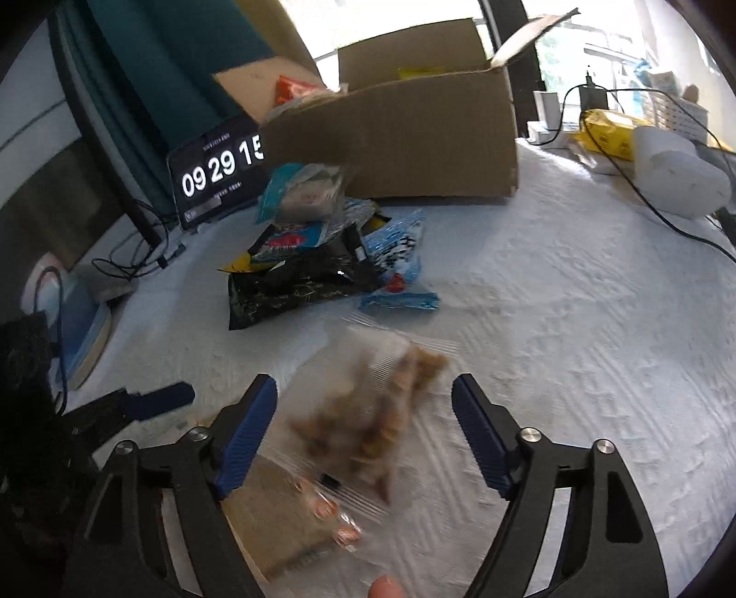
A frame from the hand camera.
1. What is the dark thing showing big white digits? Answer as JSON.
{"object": "digital clock display"}
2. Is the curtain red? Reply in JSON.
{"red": false, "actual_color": "teal"}
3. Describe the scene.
A two-jawed gripper is held over a table with a white textured cloth, with a clear-and-frosted packet of brownish food between its jaws. Behind it are a pile of colorful snack packets and an open cardboard box. Bright windows and a teal curtain are in the background.
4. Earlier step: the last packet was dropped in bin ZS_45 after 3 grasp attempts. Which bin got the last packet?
Bin ZS_45
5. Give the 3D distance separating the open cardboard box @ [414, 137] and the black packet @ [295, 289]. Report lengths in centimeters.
about 16.5 cm
